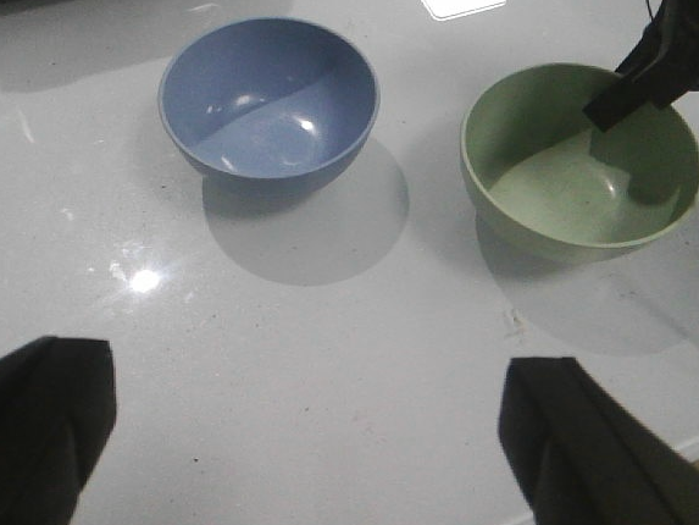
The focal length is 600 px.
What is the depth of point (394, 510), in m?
0.30
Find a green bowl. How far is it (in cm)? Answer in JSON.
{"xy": [571, 193], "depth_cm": 39.5}
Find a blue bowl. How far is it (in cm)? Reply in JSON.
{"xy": [267, 101], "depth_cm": 42.9}
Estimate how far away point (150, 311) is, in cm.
35.3
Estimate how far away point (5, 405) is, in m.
0.08
